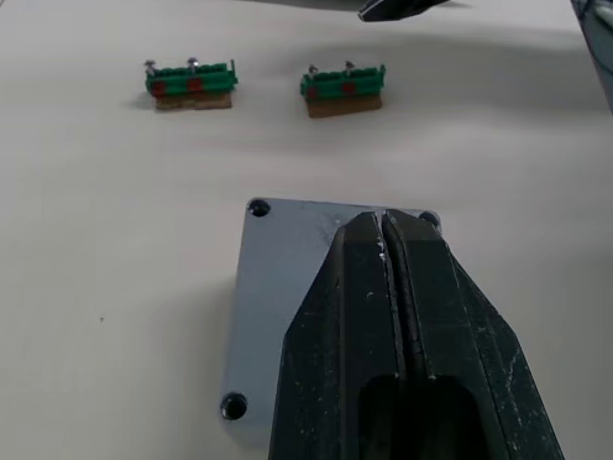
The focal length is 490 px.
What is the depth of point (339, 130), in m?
0.27
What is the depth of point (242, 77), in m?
0.28
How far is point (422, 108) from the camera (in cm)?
28.3
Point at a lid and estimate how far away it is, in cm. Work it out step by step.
Position in the image: (298, 265)
Edge pixels: (220, 399), (318, 201)
Span in pixels = sqrt((318 - 220)^2 + (399 - 201)^2) = 221 px
Actual span ≈ 7.1 cm
Distance = focal length * actual span / span in pixels = 490 * 7.1 / 221 = 15.7 cm
